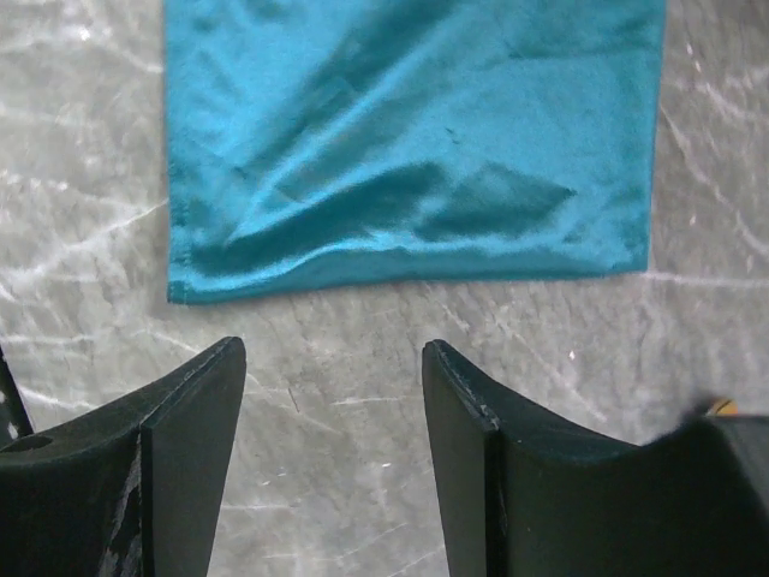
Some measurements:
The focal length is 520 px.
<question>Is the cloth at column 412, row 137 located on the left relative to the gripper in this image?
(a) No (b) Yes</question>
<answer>(a)</answer>
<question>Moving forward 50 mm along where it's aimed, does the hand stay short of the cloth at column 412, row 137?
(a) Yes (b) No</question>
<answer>(a)</answer>
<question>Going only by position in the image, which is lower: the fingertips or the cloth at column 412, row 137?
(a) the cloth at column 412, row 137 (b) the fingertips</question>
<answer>(b)</answer>
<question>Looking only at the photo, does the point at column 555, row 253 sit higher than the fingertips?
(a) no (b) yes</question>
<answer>(b)</answer>
